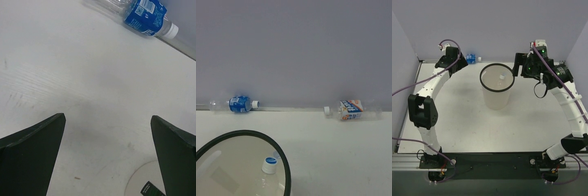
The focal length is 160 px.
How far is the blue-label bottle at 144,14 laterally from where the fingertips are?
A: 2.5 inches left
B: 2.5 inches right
B: 2.5 inches right
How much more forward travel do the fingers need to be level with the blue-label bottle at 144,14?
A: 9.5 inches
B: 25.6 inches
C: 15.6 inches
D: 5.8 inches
A: 9.5 inches
